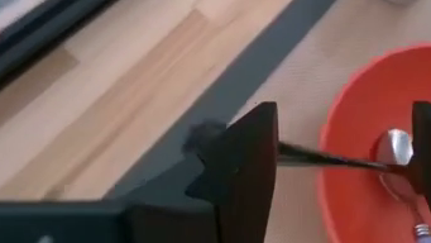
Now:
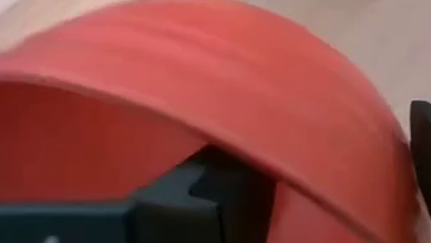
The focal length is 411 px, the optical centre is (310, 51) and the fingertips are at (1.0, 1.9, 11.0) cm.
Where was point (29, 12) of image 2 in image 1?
[174, 46]
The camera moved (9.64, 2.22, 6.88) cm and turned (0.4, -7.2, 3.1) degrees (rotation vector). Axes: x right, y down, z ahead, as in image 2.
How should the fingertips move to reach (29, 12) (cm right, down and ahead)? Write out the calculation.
Match in image 1: (174, 46)
Lens distortion: small
Without the rotation = (174, 46) rotated by (-0.4, 7.2, -3.1) degrees = (229, 55)
Shift in x = 229 - 29 = 200 px
Pixels from centre = 229 - 310 = -81 px
Depth = (focal length × move right - pixels from centre × move ahead) / shift = (411 × 9.64 - (-81) × 6.88) / 200 = (3962.04 - (-557.28)) / 200 = 4519.32 / 200 = 22.6 cm
Right of the camera ≈ -15.7 cm
Down from the camera ≈ -2.2 cm
Offset = (right, down, depth) - fingertips = (-15.7, -2.2, 22.6) - (1.0, 1.9, 11.0) = (-16.7, -4.1, 11.6) cm
Would closing now pinch that exact spot? no
